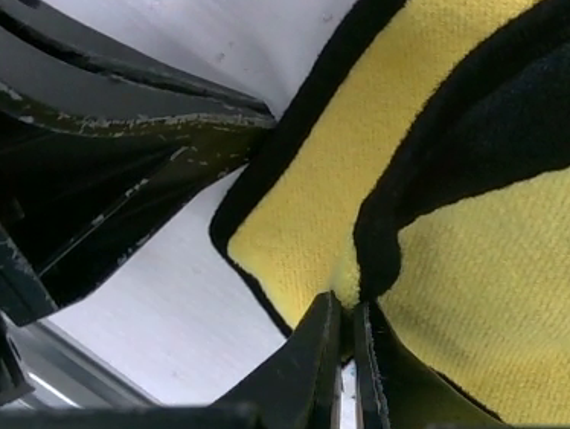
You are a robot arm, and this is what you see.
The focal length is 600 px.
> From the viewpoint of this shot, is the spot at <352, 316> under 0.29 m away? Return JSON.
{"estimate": true}
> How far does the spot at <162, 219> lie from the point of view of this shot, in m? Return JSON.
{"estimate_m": 0.168}
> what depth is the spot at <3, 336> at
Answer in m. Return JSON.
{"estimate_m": 0.139}
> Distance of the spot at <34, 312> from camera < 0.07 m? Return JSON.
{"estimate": false}
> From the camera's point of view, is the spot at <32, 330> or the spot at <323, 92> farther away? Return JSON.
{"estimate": "spot at <32, 330>"}
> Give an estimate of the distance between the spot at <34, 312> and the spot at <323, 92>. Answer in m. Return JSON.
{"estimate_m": 0.095}
